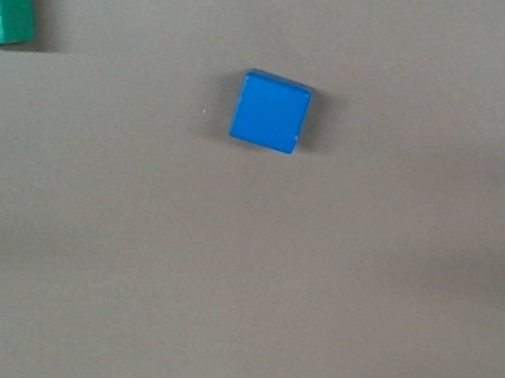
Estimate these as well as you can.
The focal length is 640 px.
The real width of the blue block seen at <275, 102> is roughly 50 millimeters.
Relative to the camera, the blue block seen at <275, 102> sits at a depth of 471 millimeters.
